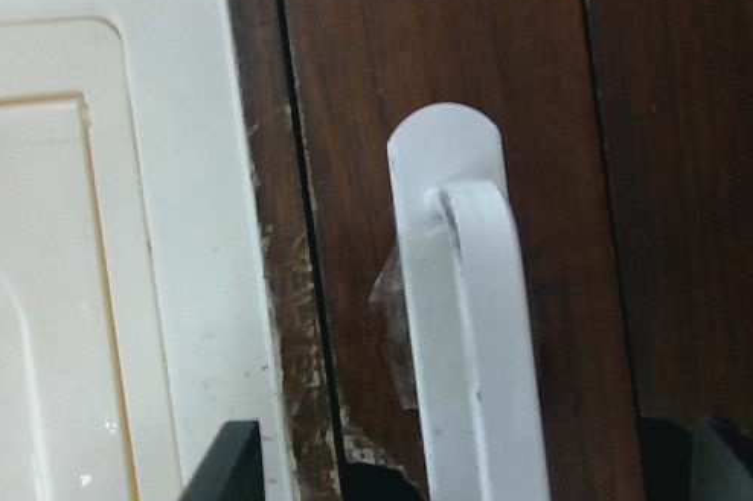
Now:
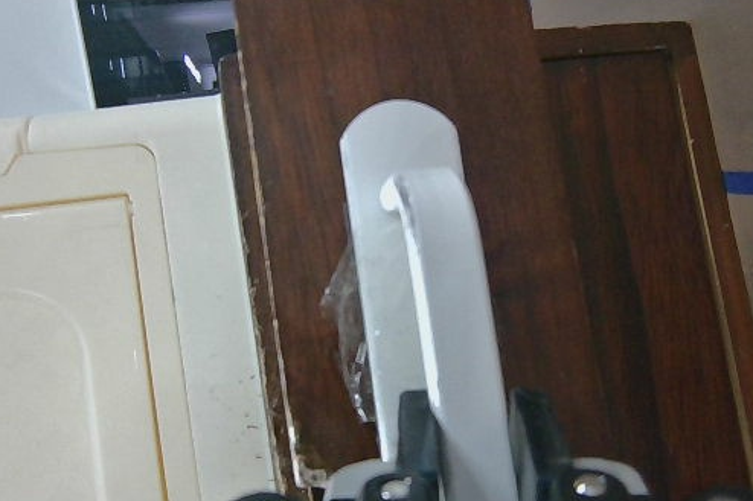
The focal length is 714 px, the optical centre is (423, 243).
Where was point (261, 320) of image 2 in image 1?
[277, 286]
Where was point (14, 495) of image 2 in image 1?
out of view
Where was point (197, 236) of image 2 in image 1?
[184, 159]
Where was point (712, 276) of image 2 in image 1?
out of view
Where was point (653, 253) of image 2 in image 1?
out of view
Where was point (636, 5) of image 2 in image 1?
out of view
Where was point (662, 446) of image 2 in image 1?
out of view
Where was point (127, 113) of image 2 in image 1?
out of view
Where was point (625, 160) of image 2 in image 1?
out of view
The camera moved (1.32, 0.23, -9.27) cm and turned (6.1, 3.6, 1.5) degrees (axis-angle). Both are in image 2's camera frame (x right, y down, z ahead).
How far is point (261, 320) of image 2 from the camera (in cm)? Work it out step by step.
Match in image 1: (277, 286)
Lens distortion: small
With the camera's turn undone = (277, 286) rotated by (-6.1, -3.6, -1.5) degrees = (230, 369)
Disparity in y = 369 − 320 = 49 px
Pixels from centre = 369 − 243 = 126 px
Depth = (focal length × move down − pixels from centre × move ahead) / disparity = (714 × 0.23 − 126 × (-9.27)) / 49 = (164.22 − (-1168.02)) / 49 = 1332.24 / 49 = 27.2 cm
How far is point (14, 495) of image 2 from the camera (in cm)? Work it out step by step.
Match in image 1: out of view, so can't triangulate
Depth ≈ 25.6 cm
